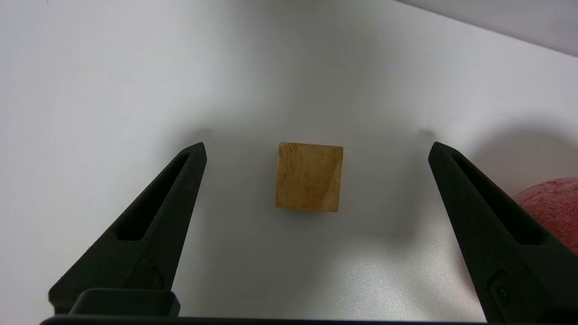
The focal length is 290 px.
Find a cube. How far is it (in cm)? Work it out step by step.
Pixel: (309, 177)
Opposite edges: (306, 211), (311, 144)
Size in pixels = sqrt((311 - 306)**2 + (211 - 144)**2) = 67 px
Real size ~ 2.7 cm
Distance = focal length * real size / size in pixels = 290 * 2.7 / 67 = 11.7 cm
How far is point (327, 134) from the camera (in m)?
0.140
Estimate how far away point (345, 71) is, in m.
0.140
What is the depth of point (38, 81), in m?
0.151
